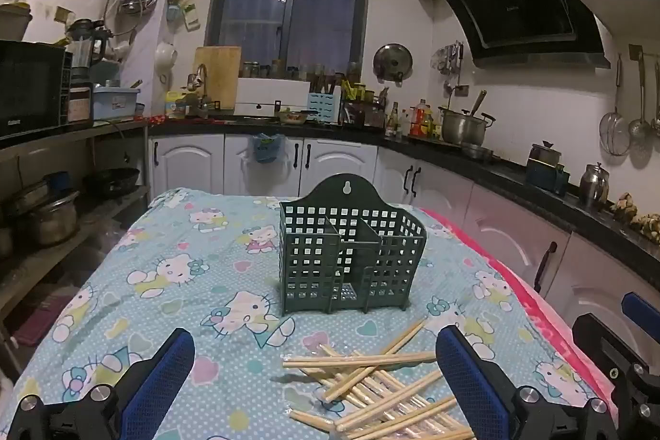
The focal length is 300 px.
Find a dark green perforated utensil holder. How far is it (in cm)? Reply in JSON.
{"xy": [349, 249], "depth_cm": 33.6}
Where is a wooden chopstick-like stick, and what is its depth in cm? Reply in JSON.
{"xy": [412, 357], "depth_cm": 29.0}
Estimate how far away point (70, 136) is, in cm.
65.8
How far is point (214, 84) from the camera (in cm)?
165.3
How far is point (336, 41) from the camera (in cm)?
175.3
